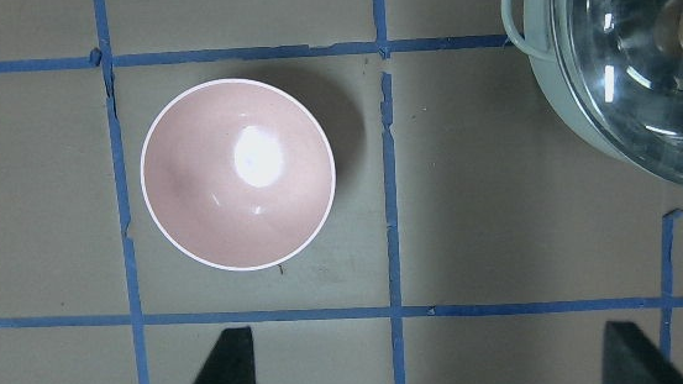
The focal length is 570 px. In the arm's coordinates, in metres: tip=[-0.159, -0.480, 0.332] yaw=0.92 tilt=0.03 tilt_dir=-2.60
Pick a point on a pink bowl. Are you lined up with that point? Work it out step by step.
Pink bowl: pixel (237, 169)
Where the gripper would land: (410, 162)
Error right in the picture ≈ -0.150 m
Error up in the picture ≈ -0.003 m
Picture right, in the arm's axes = (cos(yaw), sin(yaw)) = (cos(0.92), sin(0.92)) = (0.606, 0.796)
Picture up, in the arm's axes = (-sin(yaw), cos(yaw)) = (-0.796, 0.606)
Move = error right × picture right + error up × picture up = -0.150 × (0.606, 0.796) + (-0.003) × (-0.796, 0.606) = (-0.089, -0.121) m
Target = tip + move = (-0.159, -0.480) + (-0.089, -0.121) = (-0.248, -0.601) m
Length of the move = √((-0.089)² + (-0.121)²) = 0.150 m
Lined up (within 0.02 m)? 0.150 ≥ 0.02, so no
